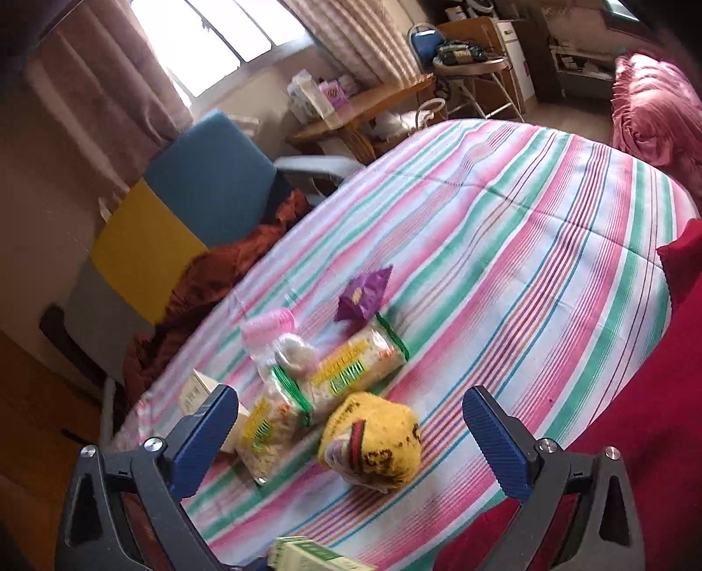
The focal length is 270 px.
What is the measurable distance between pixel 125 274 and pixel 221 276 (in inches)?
23.37

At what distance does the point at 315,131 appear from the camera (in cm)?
84.2

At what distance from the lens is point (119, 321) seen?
78.1 cm

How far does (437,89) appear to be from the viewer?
3.660 feet

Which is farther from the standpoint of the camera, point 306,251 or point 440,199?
point 306,251

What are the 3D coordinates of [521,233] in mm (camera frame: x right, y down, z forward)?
(174, -75, 227)

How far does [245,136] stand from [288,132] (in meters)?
0.384

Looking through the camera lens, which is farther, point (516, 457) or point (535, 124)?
point (535, 124)

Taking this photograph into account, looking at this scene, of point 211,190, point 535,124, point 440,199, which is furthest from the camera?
point 535,124

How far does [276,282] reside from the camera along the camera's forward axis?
0.395 meters

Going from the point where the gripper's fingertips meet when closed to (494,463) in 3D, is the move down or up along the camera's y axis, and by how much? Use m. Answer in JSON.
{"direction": "down", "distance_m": 0.020}

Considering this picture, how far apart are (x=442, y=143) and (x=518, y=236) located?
283mm

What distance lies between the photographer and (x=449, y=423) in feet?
0.566

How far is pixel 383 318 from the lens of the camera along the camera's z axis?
9.51 inches

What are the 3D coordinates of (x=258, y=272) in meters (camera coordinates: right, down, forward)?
(-0.156, -0.061, 0.443)

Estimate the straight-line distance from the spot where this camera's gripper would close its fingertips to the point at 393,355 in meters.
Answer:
0.089

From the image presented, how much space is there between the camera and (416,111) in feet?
2.807

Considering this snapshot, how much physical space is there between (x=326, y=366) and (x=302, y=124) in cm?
129.2

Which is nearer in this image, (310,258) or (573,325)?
(573,325)

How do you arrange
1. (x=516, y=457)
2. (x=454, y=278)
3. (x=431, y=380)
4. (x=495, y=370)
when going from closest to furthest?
(x=516, y=457), (x=495, y=370), (x=431, y=380), (x=454, y=278)

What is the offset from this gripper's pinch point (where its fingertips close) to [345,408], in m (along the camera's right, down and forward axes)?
(-0.004, 0.039, 0.064)

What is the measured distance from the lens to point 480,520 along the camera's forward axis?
0.385 feet

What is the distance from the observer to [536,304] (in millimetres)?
184

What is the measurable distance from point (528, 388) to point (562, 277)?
105 millimetres

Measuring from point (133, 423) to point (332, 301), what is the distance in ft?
1.800

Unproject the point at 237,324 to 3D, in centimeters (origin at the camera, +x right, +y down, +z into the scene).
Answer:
(-17.1, 2.6, 38.7)

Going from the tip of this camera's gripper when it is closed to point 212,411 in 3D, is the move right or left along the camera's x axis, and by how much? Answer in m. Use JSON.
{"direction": "left", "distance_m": 0.053}
